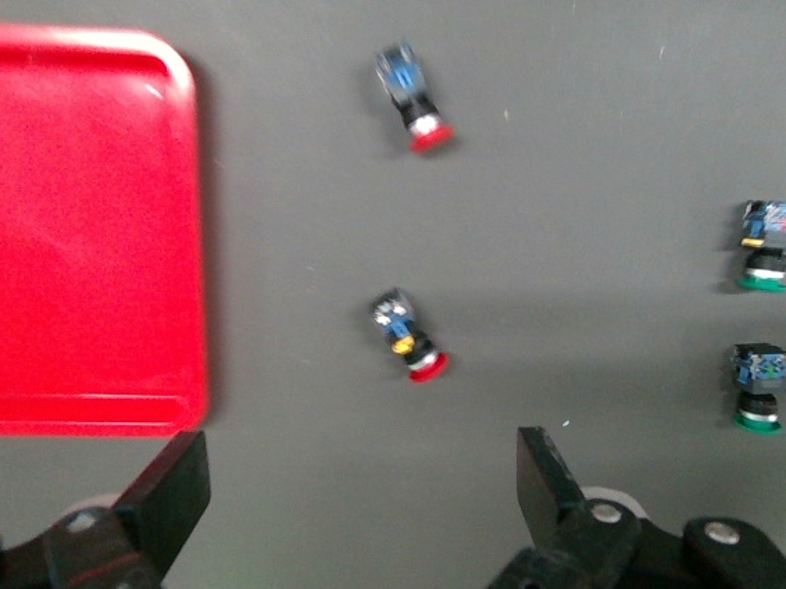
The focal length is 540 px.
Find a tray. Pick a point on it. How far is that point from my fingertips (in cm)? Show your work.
Where the fingertips would meet: pixel (364, 465), depth ≈ 16.4 cm
Tray: pixel (68, 227), depth ≈ 45.1 cm
Ahead = object depth − fingertip depth = 45.1 − 16.4 = 28.7 cm
Right of the fingertips ≈ -26.8 cm
Down from the fingertips ≈ -9.1 cm
Straight-line distance = √(ahead² + right² + down²) = √(28.7² + (-26.8)² + (-9.1)²) = 40.3 cm
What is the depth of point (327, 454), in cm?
50.2
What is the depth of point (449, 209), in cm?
46.2
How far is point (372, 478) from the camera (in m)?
0.508
